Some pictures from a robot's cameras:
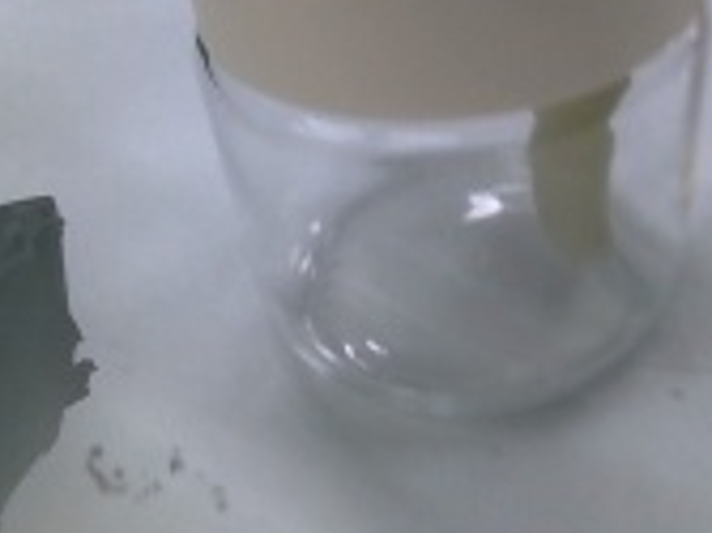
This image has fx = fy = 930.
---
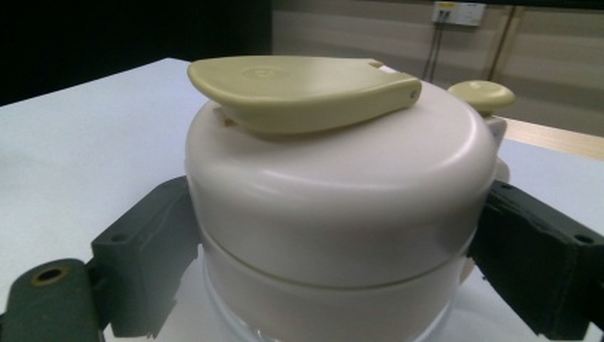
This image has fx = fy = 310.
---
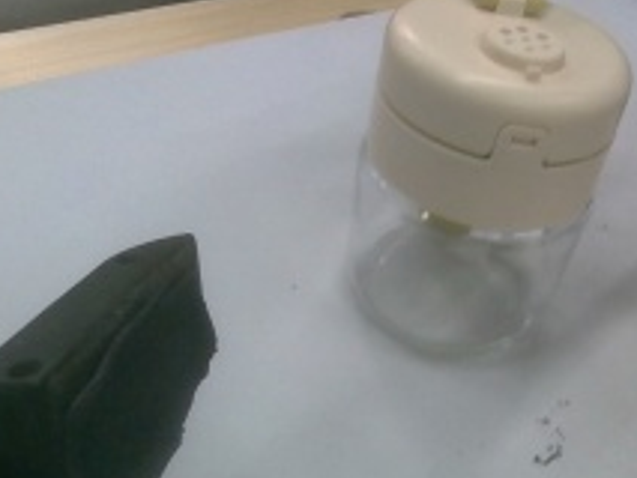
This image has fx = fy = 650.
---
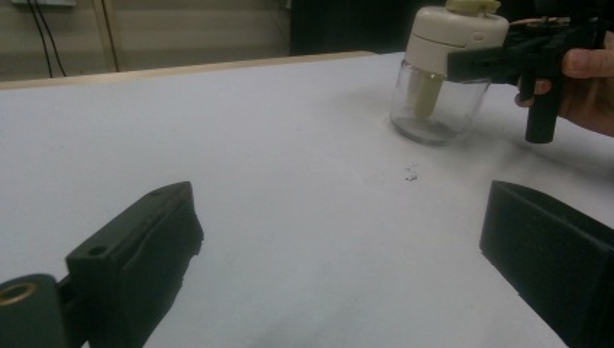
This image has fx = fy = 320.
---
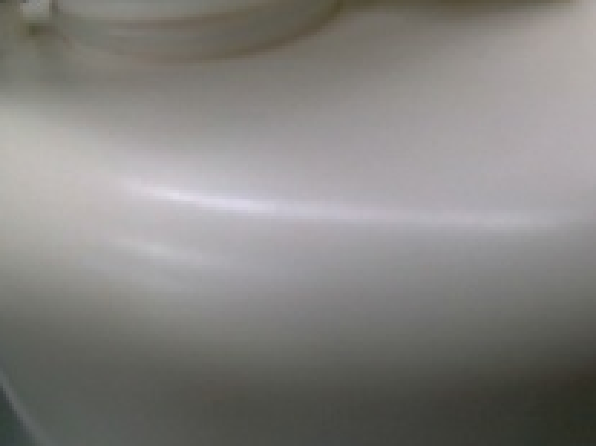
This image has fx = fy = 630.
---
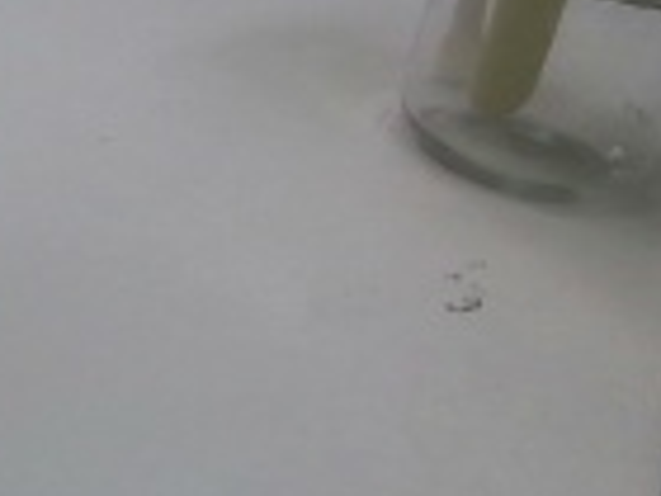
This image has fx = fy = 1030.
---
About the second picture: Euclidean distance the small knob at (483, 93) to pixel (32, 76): 827 mm
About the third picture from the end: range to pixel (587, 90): 283 mm
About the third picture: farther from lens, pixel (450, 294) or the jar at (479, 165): pixel (450, 294)
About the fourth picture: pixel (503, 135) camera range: 362 mm
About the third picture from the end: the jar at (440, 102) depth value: 291 mm
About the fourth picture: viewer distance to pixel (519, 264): 77 mm
